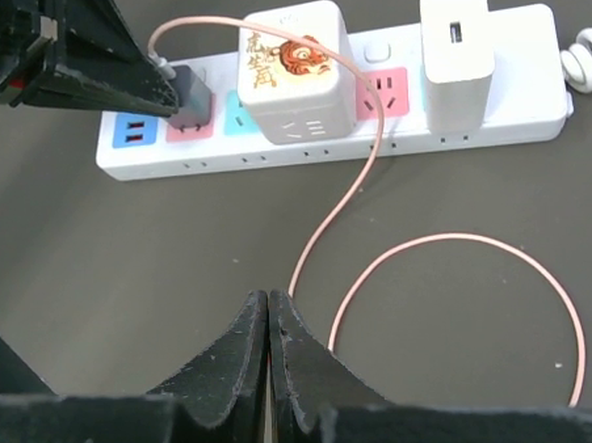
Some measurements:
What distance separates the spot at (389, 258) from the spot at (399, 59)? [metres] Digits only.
0.124
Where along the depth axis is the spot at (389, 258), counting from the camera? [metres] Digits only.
0.314
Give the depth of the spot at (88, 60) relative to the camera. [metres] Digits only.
0.261
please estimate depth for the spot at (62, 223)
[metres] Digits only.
0.385
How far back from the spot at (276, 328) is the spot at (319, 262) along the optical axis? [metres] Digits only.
0.213
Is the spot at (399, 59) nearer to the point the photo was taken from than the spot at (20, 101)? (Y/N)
N
